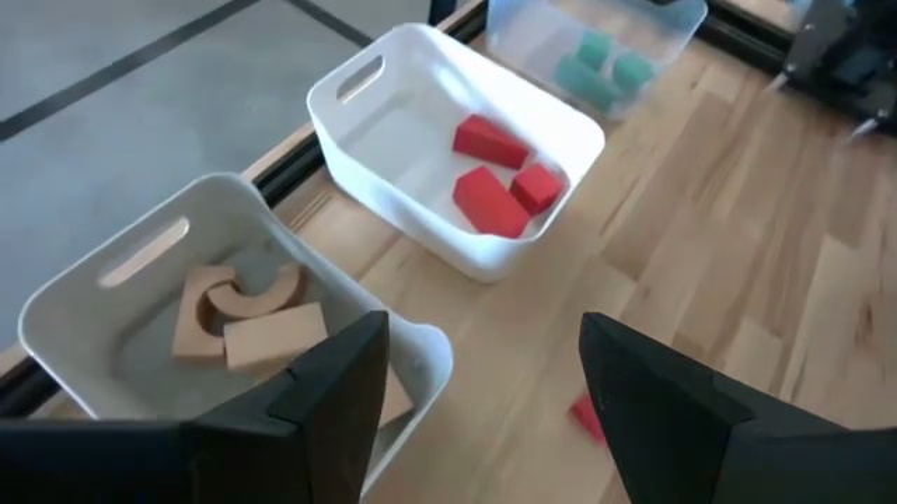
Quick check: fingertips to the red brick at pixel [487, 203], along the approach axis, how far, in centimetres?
26.1 cm
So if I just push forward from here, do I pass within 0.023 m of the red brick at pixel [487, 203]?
no
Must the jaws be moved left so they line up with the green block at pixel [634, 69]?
no
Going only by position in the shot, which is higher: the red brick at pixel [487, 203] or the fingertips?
the red brick at pixel [487, 203]
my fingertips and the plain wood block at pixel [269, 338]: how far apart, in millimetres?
223 mm
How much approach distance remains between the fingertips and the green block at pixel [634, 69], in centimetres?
36.4 cm
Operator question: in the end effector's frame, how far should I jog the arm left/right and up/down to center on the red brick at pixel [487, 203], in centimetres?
1.7 cm to the right, 2.9 cm down
